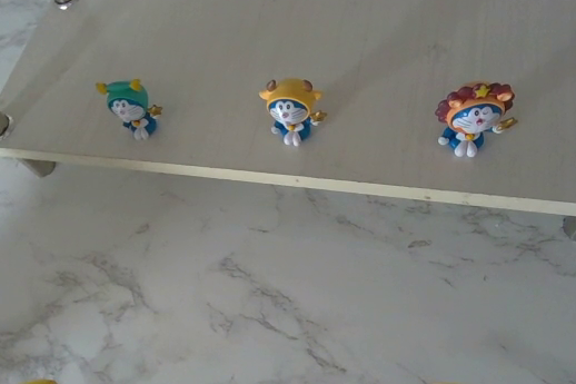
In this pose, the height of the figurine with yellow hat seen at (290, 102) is 4.2 cm.
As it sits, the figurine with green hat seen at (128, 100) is 4.5 cm tall.
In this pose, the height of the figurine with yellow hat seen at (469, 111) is 4.8 cm.
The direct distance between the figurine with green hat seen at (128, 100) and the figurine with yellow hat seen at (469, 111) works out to 21.6 cm.
